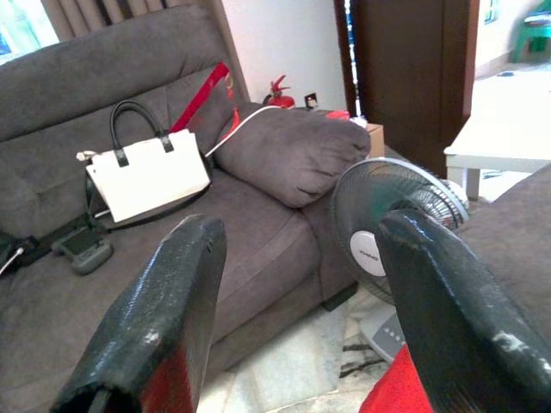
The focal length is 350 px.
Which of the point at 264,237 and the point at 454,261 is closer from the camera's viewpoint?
the point at 454,261

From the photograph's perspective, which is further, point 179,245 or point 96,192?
point 96,192

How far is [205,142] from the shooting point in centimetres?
112.9

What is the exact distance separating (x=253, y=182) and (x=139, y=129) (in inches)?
16.06

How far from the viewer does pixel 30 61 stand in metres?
0.977

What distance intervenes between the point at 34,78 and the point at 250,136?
62.2 centimetres

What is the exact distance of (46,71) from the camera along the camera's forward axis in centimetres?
98.0

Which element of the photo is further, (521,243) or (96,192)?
(96,192)

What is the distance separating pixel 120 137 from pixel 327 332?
85.1 centimetres

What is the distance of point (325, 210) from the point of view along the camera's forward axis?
869 millimetres

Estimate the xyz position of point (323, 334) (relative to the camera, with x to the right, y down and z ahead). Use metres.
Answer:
(0.145, 0.382, 1.014)

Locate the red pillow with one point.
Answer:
(400, 391)

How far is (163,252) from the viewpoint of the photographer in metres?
0.072

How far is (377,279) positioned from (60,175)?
0.905 m

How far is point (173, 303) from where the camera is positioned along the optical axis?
6.0 cm

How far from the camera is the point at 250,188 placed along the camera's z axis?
95.8cm

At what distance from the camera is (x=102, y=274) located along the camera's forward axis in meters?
0.770

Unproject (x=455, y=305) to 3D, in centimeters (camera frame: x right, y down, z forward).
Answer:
(3.3, 1.8, 6.2)
